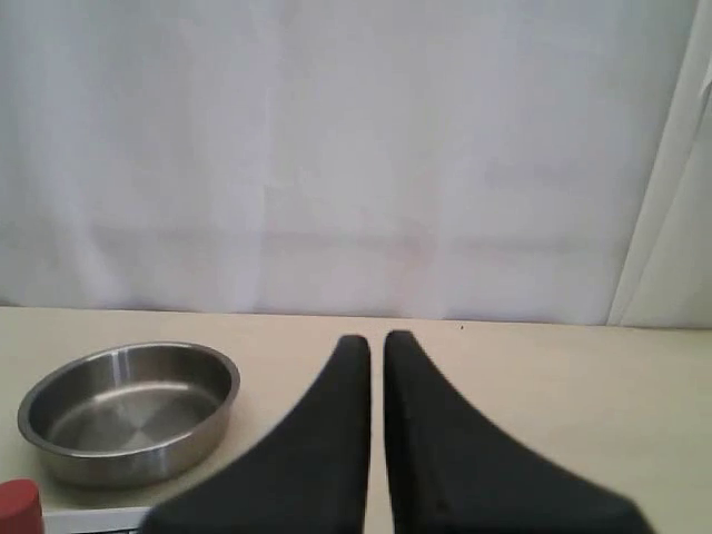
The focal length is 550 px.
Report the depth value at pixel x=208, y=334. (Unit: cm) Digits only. 68.5
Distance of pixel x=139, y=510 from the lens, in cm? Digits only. 41.1
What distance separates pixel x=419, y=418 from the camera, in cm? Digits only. 7.9
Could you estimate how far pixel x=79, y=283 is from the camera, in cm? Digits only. 72.9
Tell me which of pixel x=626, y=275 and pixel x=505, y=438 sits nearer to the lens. pixel x=505, y=438
